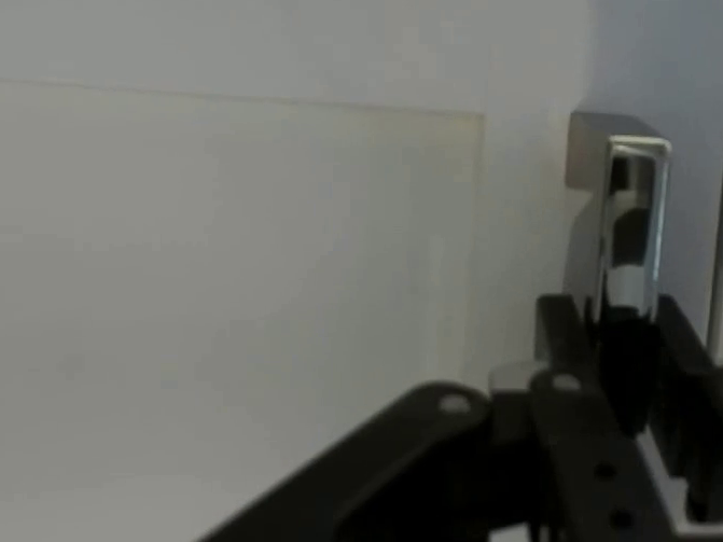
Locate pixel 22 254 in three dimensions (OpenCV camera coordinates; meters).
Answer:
(-0.078, -0.004, 0.195)

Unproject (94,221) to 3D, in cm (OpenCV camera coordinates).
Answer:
(-6.1, -1.2, 19.3)

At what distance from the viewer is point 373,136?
18.6 cm

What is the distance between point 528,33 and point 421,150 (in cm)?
3.6

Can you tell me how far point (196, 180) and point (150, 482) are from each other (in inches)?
2.96

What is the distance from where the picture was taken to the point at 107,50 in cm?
18.6

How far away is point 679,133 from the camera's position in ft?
0.580

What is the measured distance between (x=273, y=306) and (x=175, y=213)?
0.031 metres

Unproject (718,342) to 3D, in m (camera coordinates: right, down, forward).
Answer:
(0.086, 0.017, 0.182)

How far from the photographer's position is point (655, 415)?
14.3cm

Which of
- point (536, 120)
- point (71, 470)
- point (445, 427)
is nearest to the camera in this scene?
point (445, 427)

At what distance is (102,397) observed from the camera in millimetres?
200

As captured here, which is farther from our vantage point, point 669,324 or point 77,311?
point 77,311

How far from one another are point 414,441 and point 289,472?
0.317 ft

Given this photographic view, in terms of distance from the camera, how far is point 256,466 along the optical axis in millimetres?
200

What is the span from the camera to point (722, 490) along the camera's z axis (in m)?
0.108

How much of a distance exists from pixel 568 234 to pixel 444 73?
0.047 m

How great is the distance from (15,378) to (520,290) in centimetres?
12.2

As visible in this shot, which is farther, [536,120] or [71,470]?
[71,470]

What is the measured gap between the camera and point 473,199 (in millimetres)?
186

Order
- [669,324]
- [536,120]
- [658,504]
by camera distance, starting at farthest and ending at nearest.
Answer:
1. [536,120]
2. [669,324]
3. [658,504]

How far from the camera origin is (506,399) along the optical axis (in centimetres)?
13.0

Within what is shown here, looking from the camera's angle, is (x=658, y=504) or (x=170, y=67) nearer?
(x=658, y=504)
